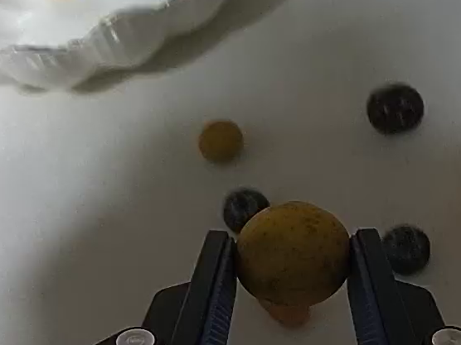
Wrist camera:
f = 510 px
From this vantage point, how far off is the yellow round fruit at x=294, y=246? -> ~11 centimeters.
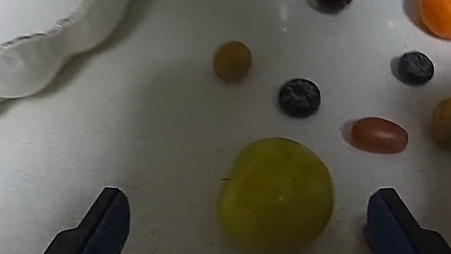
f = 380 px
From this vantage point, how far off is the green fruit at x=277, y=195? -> ~13 centimeters.
